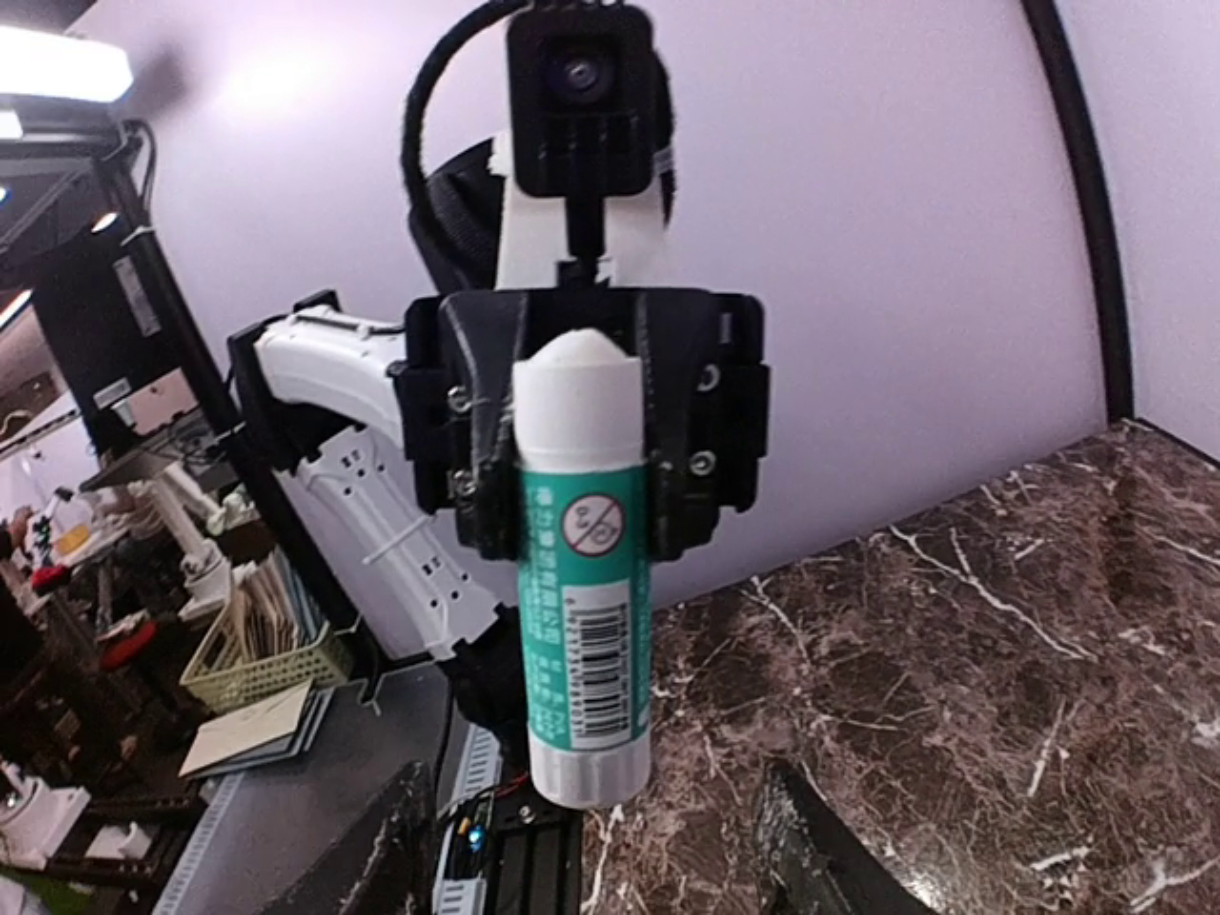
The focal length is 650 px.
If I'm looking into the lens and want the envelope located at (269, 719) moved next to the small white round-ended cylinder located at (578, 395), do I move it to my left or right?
left
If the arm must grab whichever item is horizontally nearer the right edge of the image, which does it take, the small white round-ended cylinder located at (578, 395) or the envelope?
the small white round-ended cylinder
